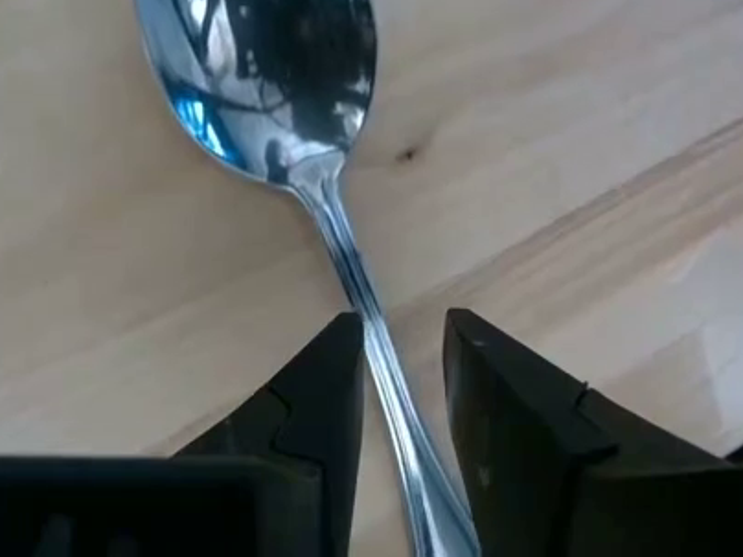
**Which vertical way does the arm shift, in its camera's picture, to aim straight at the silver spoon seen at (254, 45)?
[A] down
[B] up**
B

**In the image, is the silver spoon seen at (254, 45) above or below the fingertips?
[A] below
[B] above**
B

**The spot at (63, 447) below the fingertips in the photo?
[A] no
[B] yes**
B

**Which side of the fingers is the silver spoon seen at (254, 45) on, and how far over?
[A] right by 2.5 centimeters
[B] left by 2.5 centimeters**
B

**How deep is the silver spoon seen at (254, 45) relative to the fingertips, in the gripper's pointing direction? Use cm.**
2.0 centimeters.

